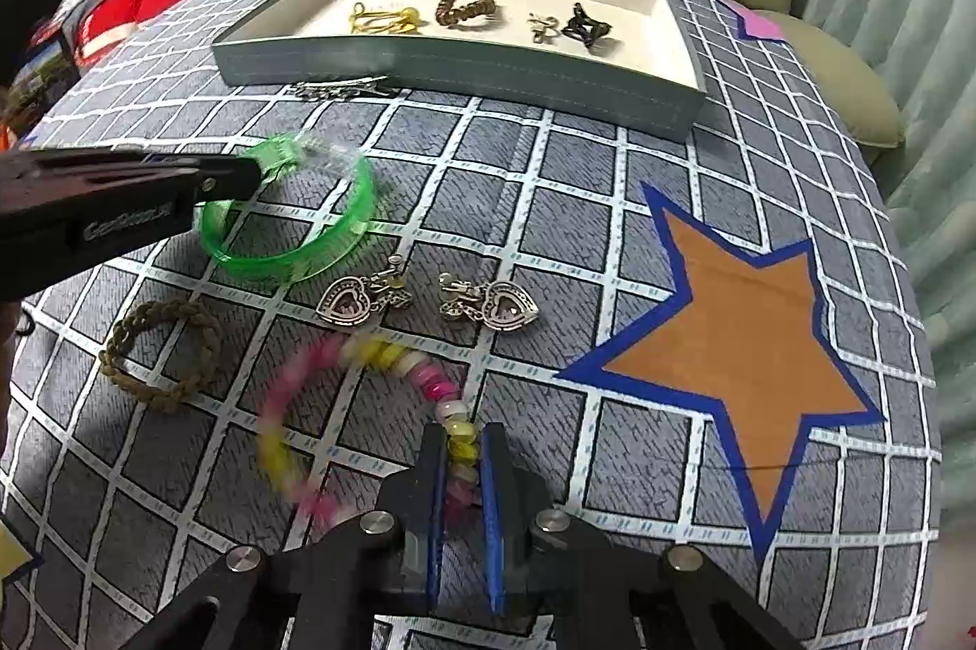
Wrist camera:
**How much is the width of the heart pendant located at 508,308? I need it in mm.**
19 millimetres, roughly.

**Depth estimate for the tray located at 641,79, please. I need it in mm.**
It's roughly 169 millimetres from the lens.

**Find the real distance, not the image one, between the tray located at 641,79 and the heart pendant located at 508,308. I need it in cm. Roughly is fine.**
13 centimetres

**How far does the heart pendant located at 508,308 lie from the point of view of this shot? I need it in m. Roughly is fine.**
Close to 0.15 metres.

